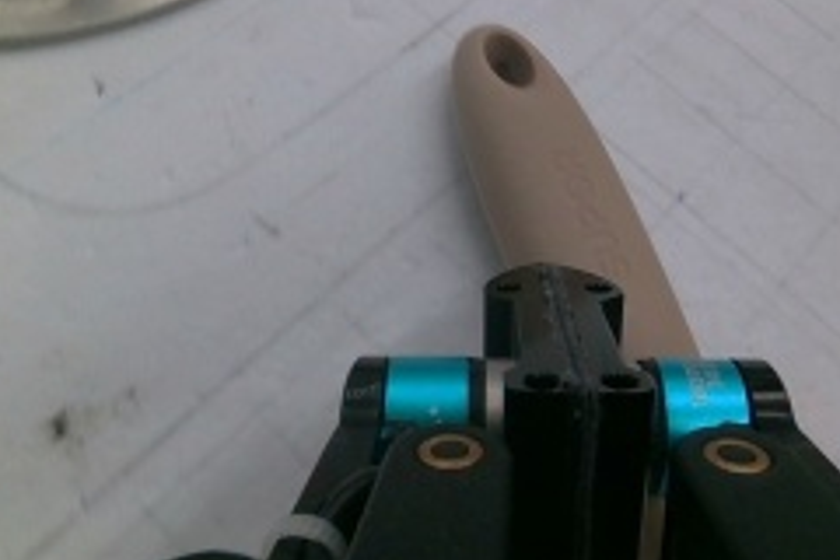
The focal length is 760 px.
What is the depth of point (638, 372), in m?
0.07
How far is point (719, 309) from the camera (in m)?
0.13
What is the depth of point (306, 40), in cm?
13.9
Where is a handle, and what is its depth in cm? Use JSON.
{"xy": [551, 194], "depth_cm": 10.3}
